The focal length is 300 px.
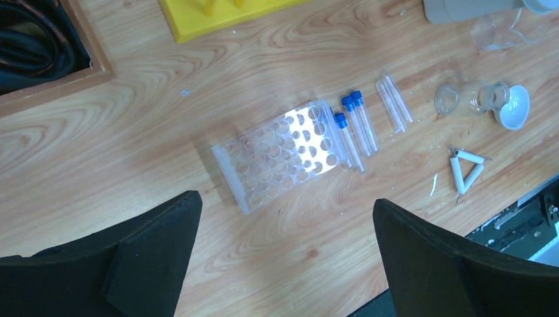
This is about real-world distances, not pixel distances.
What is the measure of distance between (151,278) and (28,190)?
10.44 inches

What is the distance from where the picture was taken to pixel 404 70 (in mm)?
394

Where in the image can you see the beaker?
(449, 100)

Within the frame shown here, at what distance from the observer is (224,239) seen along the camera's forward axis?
13.66 inches

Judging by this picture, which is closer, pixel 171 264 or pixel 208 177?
pixel 171 264

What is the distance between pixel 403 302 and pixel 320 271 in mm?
303

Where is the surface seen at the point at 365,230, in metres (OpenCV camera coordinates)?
(0.118, 0.098, 0.407)

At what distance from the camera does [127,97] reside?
0.977ft

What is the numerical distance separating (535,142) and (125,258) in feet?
2.077

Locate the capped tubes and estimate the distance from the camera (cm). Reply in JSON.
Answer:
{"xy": [352, 121], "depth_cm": 37.4}

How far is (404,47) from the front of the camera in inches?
15.35

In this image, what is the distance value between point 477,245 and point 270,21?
31.1cm

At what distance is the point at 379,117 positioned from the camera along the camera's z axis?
15.40 inches

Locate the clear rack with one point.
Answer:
(279, 156)

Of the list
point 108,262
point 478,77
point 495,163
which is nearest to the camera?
point 108,262

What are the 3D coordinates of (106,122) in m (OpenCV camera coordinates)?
(-0.168, -0.035, 0.295)

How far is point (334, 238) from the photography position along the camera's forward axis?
1.291 ft

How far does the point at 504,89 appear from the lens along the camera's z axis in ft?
1.127

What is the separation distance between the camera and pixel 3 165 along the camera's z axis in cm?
27.4

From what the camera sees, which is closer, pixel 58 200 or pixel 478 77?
pixel 58 200
